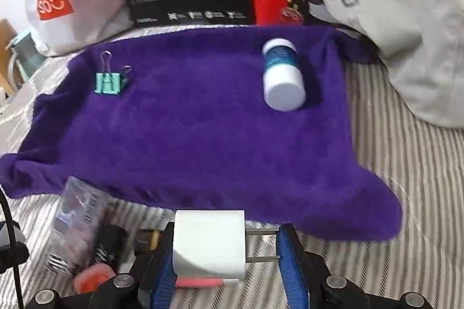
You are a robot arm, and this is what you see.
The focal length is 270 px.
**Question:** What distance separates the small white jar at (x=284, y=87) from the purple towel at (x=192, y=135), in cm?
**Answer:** 9.3

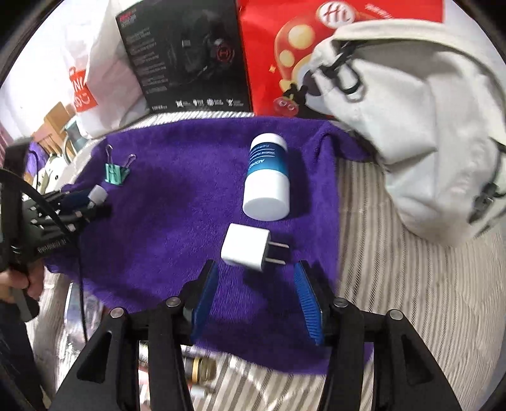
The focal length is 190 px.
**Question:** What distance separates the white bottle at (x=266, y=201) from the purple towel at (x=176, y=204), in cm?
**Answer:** 9.7

